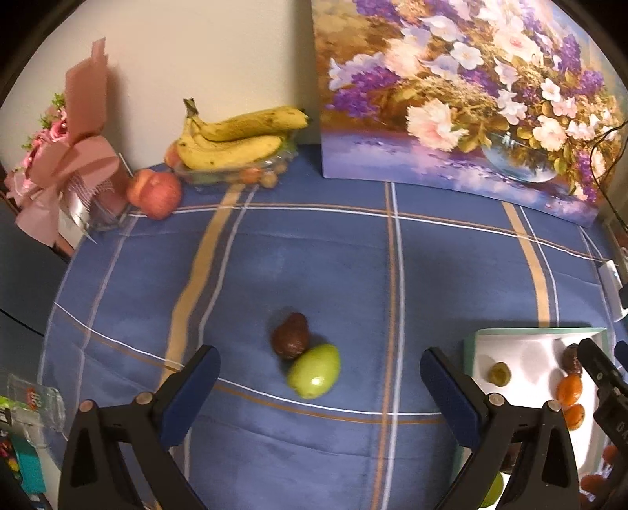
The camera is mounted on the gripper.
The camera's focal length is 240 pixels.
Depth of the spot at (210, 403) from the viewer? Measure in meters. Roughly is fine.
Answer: Somewhere near 0.19 m.
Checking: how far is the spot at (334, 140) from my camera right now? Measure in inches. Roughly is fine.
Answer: The camera is 11 in from the spot at (334, 140).
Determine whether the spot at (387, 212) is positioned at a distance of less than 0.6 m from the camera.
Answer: Yes.
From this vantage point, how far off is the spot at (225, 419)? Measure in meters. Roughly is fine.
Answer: Depth: 0.19 m.
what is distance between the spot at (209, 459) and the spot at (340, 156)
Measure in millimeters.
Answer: About 390 mm, straight-line.
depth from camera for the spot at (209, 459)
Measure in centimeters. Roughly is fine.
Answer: Roughly 17 cm from the viewpoint.
